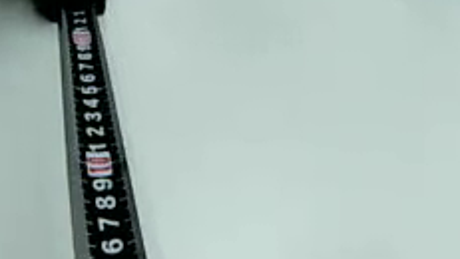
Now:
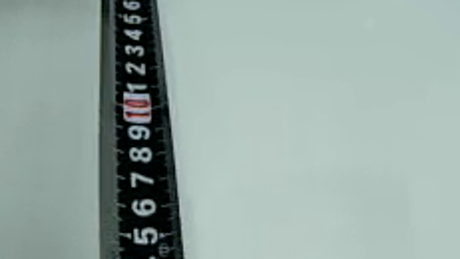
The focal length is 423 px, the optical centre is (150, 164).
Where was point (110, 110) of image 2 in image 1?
[75, 168]
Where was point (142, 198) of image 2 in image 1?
[110, 238]
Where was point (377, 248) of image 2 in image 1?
[332, 254]
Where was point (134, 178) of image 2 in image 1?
[101, 222]
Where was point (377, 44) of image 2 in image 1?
[314, 77]
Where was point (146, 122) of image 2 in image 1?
[108, 175]
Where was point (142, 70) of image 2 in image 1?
[101, 132]
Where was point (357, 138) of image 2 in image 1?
[301, 161]
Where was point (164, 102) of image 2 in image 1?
[122, 157]
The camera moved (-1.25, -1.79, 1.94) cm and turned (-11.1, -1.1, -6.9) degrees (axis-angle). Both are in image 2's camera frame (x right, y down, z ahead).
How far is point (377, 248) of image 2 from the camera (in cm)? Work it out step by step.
Same point in image 1: (332, 254)
Lens distortion: too large to triangulate
Depth by eye: about 14.5 cm
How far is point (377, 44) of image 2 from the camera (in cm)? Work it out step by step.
Same point in image 1: (314, 77)
Lens distortion: too large to triangulate
Depth by eye: about 19.1 cm
